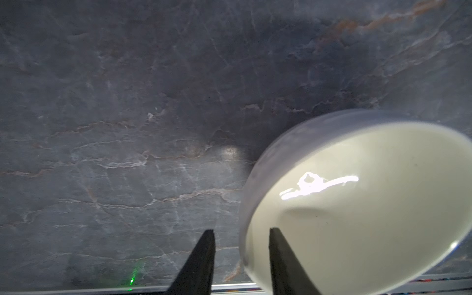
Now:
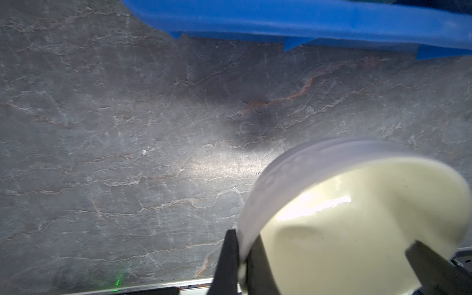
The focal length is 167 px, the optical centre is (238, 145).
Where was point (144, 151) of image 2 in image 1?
[150, 115]
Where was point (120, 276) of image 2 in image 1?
[133, 276]
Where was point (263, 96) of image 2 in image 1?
[360, 9]
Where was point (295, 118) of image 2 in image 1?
[411, 57]
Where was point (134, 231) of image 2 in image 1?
[145, 227]
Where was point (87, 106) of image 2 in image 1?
[48, 31]
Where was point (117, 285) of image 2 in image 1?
[131, 284]
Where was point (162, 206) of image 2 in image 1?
[181, 197]
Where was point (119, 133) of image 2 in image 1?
[109, 83]
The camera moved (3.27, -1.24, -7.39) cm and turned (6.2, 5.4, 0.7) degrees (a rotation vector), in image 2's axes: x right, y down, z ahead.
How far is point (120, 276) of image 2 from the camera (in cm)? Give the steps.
Match in image 1: (133, 276)
Lens distortion: small, but non-square pixels can throw off triangulation
Estimated depth: about 24.1 cm
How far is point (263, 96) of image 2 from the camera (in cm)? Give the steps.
Match in image 1: (360, 9)
Lens distortion: small, but non-square pixels can throw off triangulation
Estimated depth: about 18.2 cm
